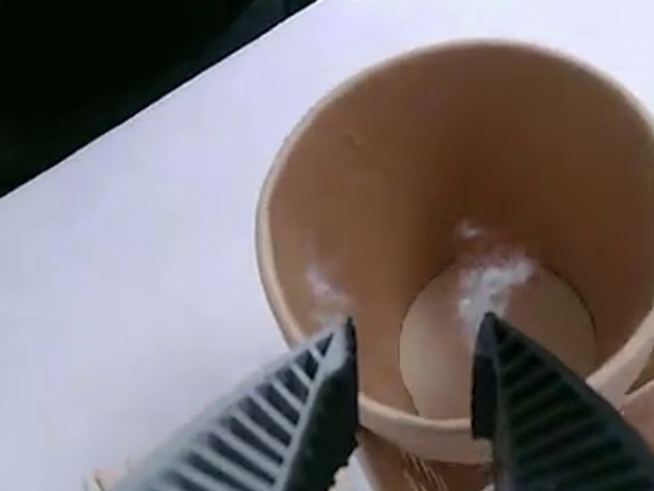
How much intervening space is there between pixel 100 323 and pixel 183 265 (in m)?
0.05

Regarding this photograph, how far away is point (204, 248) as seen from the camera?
1.276 feet

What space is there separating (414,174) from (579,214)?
0.04 metres

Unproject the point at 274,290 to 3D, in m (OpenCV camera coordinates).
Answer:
(-0.010, 0.008, 0.149)

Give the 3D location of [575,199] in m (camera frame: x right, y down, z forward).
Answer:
(0.056, -0.010, 0.173)

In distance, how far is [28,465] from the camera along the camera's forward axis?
0.36m

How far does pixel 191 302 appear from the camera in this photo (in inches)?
14.84

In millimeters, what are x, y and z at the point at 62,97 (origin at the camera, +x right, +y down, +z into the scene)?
(-245, -138, 757)

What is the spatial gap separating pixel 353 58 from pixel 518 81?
10.58 inches

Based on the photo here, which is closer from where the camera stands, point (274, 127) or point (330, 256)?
point (330, 256)

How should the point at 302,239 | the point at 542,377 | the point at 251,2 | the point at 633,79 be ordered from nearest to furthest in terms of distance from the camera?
the point at 542,377, the point at 302,239, the point at 633,79, the point at 251,2

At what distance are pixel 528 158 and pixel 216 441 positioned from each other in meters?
0.10

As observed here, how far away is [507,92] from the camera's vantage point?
6.23 inches

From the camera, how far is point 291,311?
152 mm

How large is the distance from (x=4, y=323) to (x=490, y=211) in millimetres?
292

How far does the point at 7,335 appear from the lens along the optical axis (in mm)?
403

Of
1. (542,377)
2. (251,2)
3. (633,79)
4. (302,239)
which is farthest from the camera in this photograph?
(251,2)

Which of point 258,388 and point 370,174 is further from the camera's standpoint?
point 370,174

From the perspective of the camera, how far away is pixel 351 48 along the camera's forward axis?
0.42 metres

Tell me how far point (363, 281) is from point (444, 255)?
3.1 cm

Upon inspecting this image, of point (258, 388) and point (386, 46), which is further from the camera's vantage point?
point (386, 46)

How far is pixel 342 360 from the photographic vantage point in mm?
120

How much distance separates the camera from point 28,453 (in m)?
0.37
